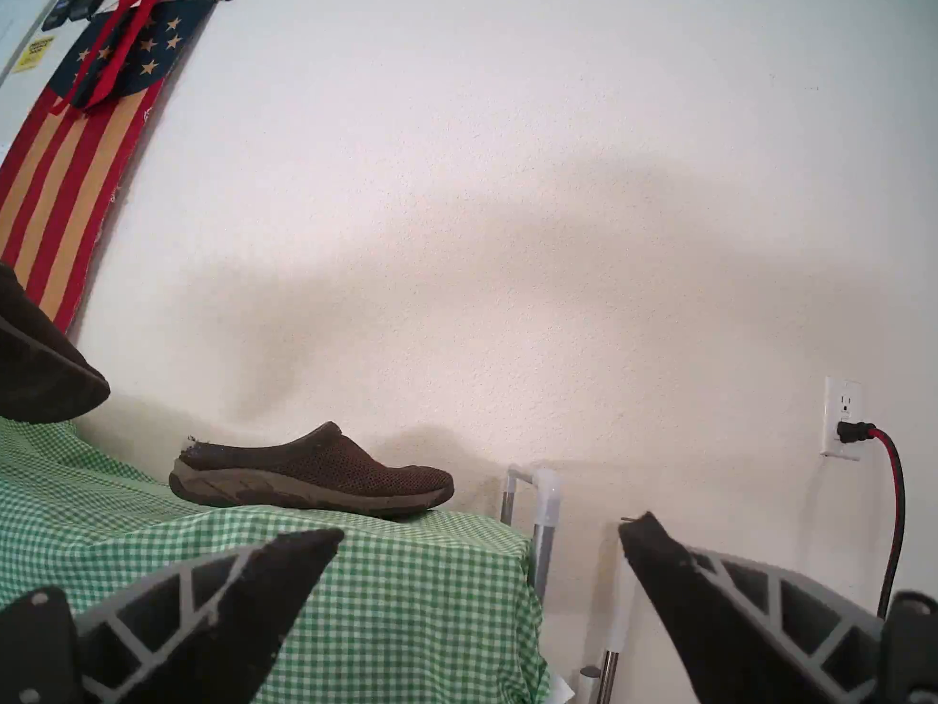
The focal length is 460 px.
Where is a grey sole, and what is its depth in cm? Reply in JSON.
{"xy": [211, 487], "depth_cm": 36.2}
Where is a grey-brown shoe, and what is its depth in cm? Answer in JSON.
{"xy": [320, 470], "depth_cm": 40.0}
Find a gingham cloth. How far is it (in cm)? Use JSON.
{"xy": [409, 658], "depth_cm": 24.8}
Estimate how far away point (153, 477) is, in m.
0.58
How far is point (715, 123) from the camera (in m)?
0.66
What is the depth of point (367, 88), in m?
0.67
